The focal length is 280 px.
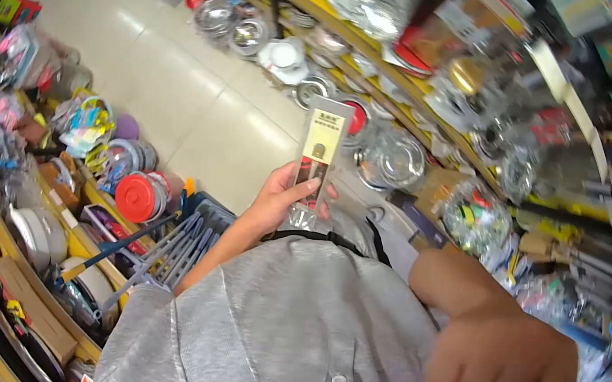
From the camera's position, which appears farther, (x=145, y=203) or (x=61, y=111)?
(x=61, y=111)

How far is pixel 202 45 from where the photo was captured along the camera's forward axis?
138.4cm

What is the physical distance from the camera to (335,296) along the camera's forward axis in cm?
30.5

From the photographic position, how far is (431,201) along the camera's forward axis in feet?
3.445

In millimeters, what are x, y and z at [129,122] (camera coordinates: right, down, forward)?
(-988, -387, 1288)

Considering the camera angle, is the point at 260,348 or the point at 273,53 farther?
the point at 273,53

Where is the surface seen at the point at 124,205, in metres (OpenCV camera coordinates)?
(-0.813, 0.068, 1.047)

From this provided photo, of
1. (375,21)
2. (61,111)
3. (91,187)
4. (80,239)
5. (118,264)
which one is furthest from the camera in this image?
(61,111)

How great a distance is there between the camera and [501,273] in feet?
2.874

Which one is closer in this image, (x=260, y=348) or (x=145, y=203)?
(x=260, y=348)

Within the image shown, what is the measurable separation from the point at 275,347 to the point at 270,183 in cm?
23.4

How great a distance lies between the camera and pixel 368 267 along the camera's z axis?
39.3 cm

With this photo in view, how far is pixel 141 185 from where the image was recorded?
3.576 ft

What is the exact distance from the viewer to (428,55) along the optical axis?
2.114 ft

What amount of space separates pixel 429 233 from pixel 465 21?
102.1 centimetres

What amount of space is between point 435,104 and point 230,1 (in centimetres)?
113.0

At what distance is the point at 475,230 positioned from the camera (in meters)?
0.877

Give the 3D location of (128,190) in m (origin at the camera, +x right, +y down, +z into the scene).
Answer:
(-0.811, -0.001, 1.085)

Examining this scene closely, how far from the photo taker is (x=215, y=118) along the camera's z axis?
1.470m

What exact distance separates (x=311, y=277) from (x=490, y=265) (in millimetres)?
953

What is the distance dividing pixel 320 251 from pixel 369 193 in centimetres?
114.2

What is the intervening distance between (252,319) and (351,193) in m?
1.332

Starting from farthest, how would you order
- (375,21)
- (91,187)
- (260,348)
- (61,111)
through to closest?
(61,111)
(91,187)
(375,21)
(260,348)
